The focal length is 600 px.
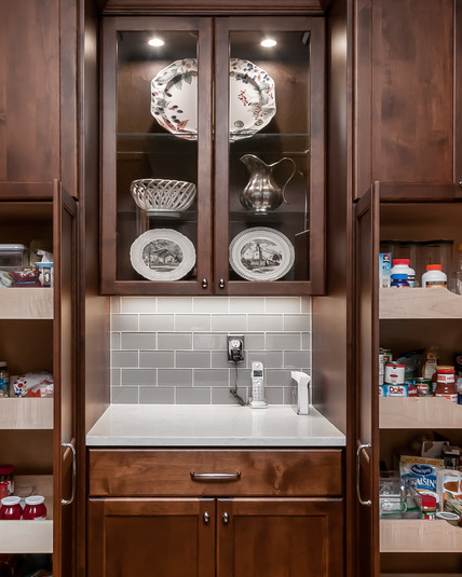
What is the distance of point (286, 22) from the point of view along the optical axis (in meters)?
2.38

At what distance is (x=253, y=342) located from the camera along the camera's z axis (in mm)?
2669

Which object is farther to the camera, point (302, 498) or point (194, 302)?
point (194, 302)

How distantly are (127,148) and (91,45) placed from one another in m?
0.38

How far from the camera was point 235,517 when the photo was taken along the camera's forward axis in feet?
6.54

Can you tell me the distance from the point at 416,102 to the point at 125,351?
152 cm

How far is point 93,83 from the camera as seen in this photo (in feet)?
7.24

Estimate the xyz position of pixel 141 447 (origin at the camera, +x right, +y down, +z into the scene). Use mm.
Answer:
(-304, 540, 2007)

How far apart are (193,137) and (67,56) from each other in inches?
22.5

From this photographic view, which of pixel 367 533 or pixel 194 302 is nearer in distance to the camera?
pixel 367 533

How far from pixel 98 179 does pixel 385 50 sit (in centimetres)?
112

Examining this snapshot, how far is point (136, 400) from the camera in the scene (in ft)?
8.64

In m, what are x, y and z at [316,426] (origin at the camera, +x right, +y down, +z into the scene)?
(0.31, 0.51, 2.20)

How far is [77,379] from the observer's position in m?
2.01

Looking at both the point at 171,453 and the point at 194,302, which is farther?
the point at 194,302

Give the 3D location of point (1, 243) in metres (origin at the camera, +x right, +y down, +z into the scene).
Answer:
(-0.90, -0.18, 2.32)

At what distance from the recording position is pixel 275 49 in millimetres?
2396

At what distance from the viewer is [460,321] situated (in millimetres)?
2553

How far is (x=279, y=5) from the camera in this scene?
2368 mm

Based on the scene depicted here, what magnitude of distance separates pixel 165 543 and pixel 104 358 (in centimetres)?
79

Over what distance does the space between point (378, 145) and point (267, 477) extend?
1180 mm
